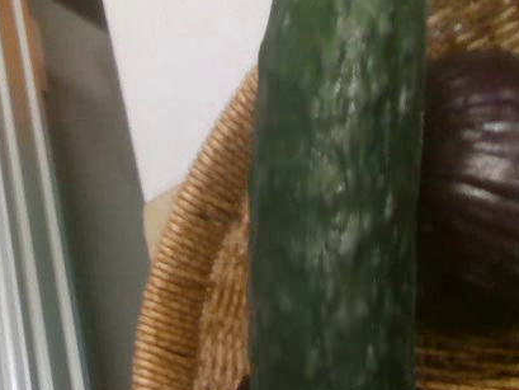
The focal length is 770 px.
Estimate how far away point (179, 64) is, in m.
0.34
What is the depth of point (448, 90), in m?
0.21
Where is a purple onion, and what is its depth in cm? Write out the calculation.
Position in the image: (501, 187)
Opposite edges: (501, 51), (501, 328)
Span in pixels = 328 − 51 = 277 px
Physical span ≈ 7.5 cm
Distance from the camera = focal length × physical span ÷ span in pixels = 770 × 7.5 ÷ 277 = 20.8 cm
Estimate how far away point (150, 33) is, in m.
0.35
